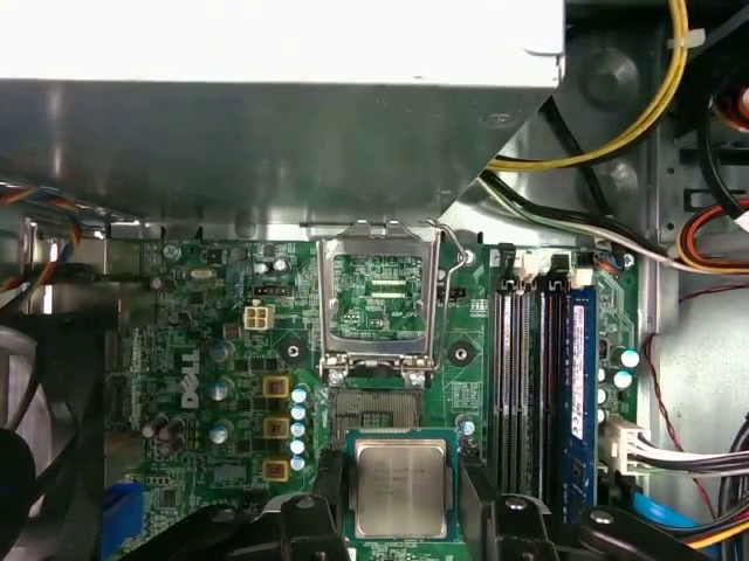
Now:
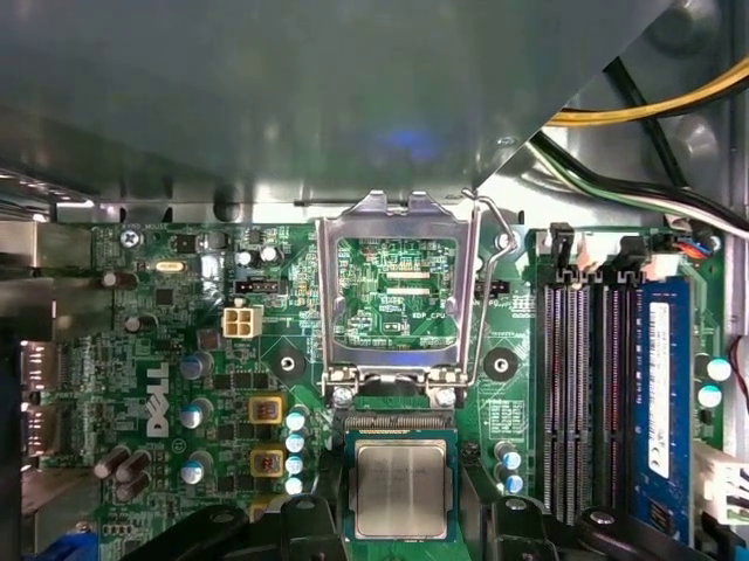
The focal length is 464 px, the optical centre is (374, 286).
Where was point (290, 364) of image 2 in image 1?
[295, 351]
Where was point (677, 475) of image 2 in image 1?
[587, 436]
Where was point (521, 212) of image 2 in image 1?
[480, 232]
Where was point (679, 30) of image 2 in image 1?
[608, 89]
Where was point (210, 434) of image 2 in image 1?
[231, 406]
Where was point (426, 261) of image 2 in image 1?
[403, 271]
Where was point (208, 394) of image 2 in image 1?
[230, 374]
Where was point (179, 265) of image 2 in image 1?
[209, 273]
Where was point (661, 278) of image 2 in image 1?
[581, 287]
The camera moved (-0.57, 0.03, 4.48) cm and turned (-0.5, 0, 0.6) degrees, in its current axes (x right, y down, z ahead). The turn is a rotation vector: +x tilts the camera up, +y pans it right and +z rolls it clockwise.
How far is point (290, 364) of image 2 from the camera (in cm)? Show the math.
In image 1: (295, 351)
Lens distortion: small
With the camera's turn undone = (295, 351) rotated by (0.5, 0, -0.6) degrees = (296, 348)
Disparity in y = 348 - 364 = -16 px
Pixels from centre = 348 - 286 = 62 px
Depth = (focal length · move down - pixels from centre · move ahead) / disparity = (464 · 0.03 - 62 · 4.48) / (-16) = (13.92 - 277.76) / (-16) = -263.84 / (-16) = 16.5 cm
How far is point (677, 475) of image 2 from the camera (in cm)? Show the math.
In image 1: (587, 436)
Lens distortion: small
With the camera's turn undone = (587, 436) rotated by (0.5, 0, -0.6) degrees = (588, 429)
Disparity in x = 588 - 677 = -89 px
Pixels from centre = 588 - 374 = 214 px
Depth = (focal length · move right - pixels from centre · move ahead) / disparity = (464 · (-0.57) - 214 · 4.48) / (-89) = (-264.48 - 958.72) / (-89) = -1223.2 / (-89) = 13.7 cm
